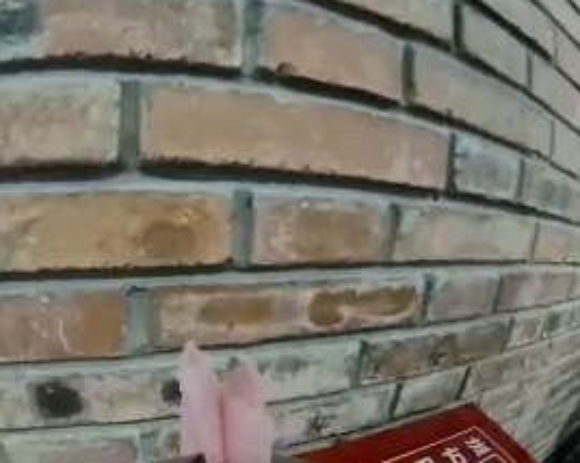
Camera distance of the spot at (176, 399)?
about 20.2 centimetres
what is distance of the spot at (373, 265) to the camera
about 25.8 centimetres
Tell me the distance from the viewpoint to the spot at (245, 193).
about 20.2 centimetres
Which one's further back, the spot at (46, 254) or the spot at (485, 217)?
the spot at (485, 217)
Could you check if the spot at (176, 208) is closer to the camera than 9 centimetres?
no
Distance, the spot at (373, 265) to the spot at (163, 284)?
about 15.8 centimetres
